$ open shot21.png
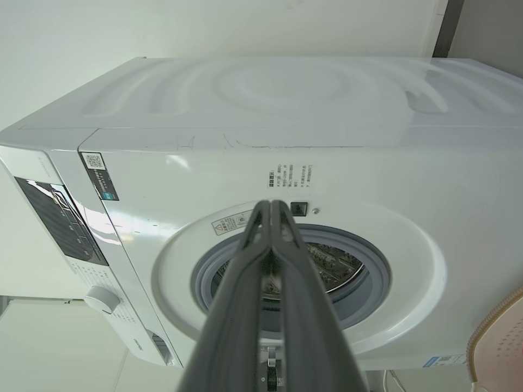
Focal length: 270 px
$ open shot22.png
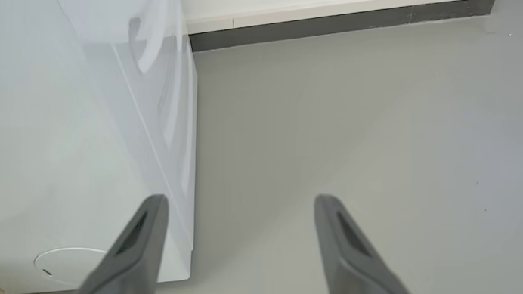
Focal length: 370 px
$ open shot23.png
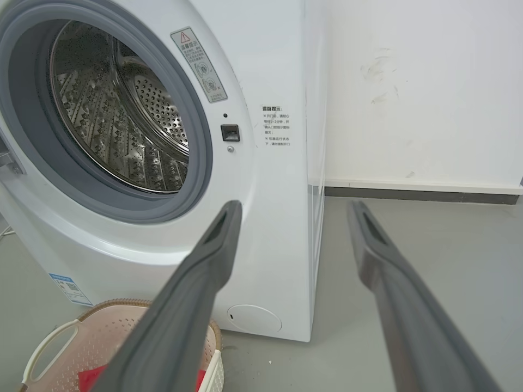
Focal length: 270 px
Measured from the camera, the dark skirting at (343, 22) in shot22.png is 889 mm away.
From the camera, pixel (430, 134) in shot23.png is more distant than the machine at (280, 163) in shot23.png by 475 mm.
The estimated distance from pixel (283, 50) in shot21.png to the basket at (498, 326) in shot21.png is 796 mm.
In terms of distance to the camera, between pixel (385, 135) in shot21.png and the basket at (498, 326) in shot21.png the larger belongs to the basket at (498, 326) in shot21.png.
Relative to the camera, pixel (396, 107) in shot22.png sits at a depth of 718 mm.
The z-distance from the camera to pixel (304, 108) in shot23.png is 289 mm.
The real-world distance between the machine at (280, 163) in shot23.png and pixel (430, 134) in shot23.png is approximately 722 mm.
